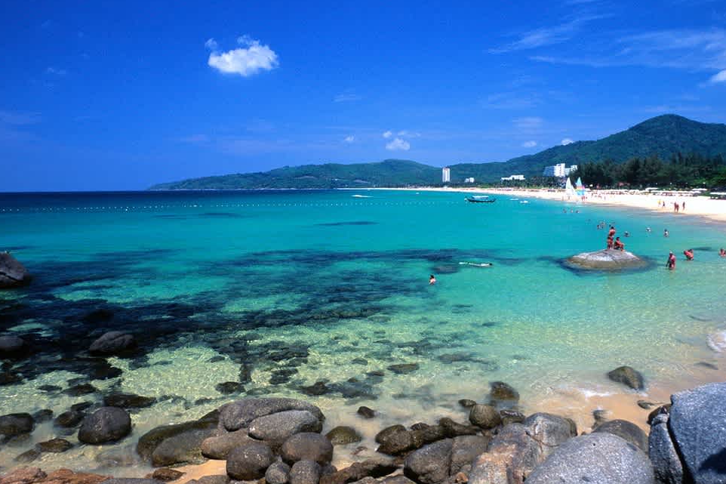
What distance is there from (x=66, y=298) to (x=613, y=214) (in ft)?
232

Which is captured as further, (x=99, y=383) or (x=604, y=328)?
(x=604, y=328)

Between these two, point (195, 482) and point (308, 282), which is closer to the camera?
point (195, 482)

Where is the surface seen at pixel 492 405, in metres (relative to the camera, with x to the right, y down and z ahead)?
(3.00, 3.78, 10.89)

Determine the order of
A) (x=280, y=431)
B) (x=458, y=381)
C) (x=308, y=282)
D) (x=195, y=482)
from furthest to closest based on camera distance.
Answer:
(x=308, y=282) → (x=458, y=381) → (x=280, y=431) → (x=195, y=482)

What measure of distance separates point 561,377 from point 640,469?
6680mm

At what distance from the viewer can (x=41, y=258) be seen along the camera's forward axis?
36.1 m

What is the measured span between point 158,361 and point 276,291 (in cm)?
943

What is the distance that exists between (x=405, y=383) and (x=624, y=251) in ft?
70.3

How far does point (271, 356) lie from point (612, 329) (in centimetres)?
1137

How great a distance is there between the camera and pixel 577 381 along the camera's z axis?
38.7 feet

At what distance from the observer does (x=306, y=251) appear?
38.0 metres

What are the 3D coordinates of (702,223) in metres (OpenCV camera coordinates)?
(36.88, -1.94, 50.32)

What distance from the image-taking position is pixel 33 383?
1265cm

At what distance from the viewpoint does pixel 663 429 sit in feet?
19.7

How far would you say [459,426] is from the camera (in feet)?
31.4

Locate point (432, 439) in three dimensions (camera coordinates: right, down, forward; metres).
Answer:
(1.36, 3.85, 9.20)

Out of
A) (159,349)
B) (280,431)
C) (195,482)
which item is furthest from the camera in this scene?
(159,349)

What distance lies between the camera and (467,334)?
15863 mm

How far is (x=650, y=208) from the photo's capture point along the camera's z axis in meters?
76.0

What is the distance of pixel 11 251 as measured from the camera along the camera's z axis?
1599 inches

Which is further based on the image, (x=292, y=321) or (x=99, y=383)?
(x=292, y=321)

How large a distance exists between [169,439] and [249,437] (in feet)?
5.04
